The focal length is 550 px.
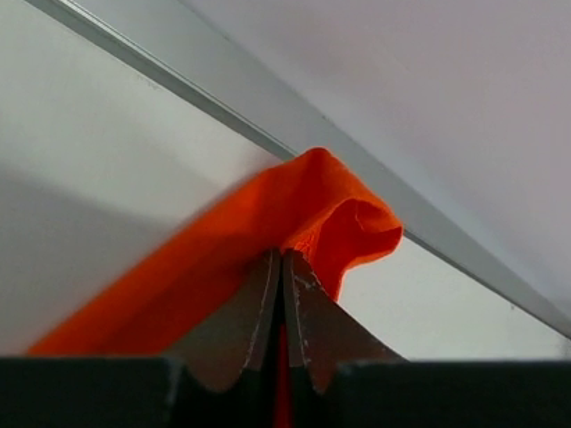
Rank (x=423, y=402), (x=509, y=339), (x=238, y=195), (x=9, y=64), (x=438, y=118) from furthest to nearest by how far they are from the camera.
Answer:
(x=509, y=339), (x=438, y=118), (x=238, y=195), (x=9, y=64), (x=423, y=402)

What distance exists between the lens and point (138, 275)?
0.133 metres

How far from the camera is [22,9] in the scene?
0.370ft

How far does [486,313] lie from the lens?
36.2 cm

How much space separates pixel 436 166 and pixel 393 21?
108 millimetres

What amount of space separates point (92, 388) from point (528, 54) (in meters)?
0.158

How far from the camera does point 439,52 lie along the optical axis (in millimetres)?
165

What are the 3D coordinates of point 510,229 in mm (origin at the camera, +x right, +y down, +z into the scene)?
(132, 10, 333)

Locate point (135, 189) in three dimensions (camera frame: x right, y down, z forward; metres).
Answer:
(-0.037, -0.006, 0.135)

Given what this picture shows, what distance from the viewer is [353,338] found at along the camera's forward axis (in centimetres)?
9.0

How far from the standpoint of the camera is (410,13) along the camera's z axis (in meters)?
0.149

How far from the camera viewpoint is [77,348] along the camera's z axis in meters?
0.119

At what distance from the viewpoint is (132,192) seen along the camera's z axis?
0.134m

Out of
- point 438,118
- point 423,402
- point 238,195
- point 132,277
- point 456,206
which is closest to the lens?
point 423,402

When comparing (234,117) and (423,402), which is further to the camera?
(234,117)

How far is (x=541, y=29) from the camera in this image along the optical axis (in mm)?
147

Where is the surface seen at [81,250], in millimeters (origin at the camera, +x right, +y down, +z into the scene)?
(-45, 8, 122)

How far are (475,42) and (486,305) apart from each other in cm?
24.3

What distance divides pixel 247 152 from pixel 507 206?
176 millimetres

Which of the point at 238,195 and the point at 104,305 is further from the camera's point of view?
the point at 238,195

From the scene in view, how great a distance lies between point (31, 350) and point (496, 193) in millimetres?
228

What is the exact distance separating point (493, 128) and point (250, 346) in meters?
0.155

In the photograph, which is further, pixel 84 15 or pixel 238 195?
pixel 238 195
